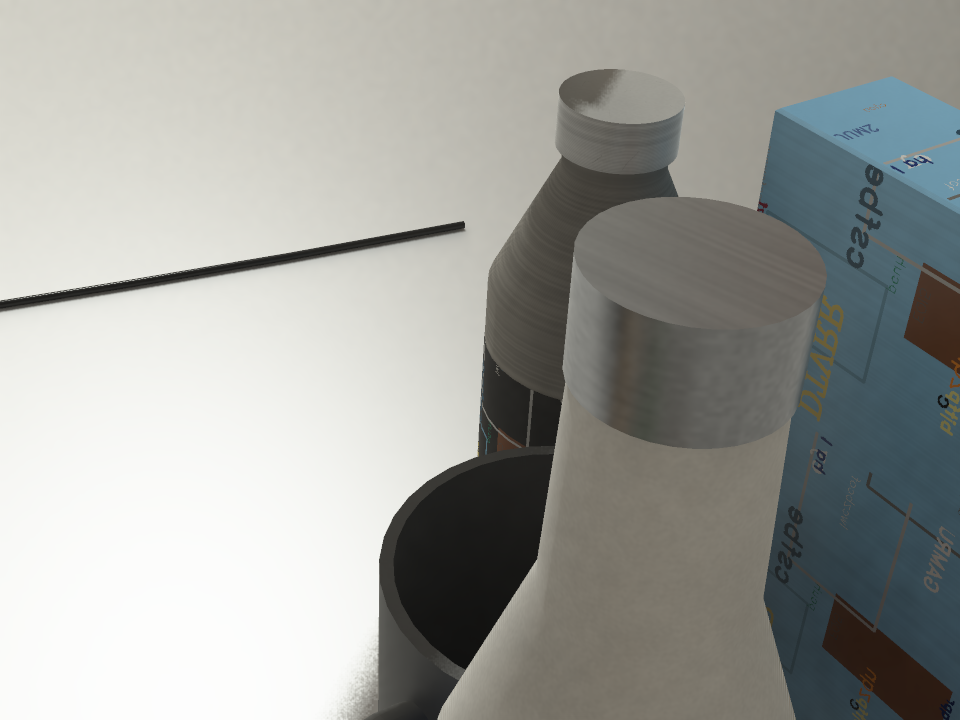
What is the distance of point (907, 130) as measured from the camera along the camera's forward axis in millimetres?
311

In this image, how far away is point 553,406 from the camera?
0.360 metres

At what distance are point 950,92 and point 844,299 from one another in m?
0.501

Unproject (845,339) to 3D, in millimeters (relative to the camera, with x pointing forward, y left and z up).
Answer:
(321, -82, 5)

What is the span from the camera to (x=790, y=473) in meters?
0.351

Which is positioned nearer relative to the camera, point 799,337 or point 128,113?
point 799,337

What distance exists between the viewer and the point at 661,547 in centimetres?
17.8

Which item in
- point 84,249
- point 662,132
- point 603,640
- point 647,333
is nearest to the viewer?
point 647,333

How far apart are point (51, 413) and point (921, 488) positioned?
317mm

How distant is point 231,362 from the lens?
0.540m

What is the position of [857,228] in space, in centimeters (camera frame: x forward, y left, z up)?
(30.8, -8.1, 2.8)

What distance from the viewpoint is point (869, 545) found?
0.335 m

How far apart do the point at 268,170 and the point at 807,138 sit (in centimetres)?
39.2

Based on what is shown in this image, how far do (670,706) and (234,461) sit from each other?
12.70 inches

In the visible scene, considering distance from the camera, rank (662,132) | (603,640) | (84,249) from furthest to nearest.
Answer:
1. (84,249)
2. (662,132)
3. (603,640)

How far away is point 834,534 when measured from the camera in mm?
344

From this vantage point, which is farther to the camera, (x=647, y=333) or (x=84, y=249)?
(x=84, y=249)

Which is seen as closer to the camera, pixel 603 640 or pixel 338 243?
pixel 603 640

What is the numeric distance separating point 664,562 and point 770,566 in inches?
7.85

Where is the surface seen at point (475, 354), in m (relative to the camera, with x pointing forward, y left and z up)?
(0.552, 0.002, 0.002)

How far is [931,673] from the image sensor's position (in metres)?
0.330

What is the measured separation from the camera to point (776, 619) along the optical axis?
1.227ft
